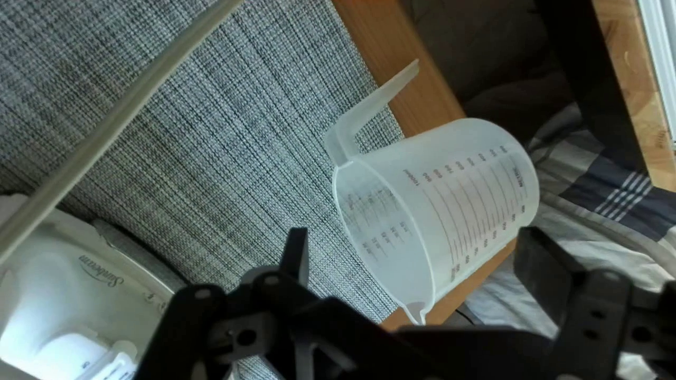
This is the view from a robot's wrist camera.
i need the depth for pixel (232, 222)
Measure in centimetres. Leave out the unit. 31.0
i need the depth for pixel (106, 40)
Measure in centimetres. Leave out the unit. 23.9
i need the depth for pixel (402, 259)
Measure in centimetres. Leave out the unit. 36.6
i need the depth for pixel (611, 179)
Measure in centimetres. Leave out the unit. 65.9
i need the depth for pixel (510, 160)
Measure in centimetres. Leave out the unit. 27.0
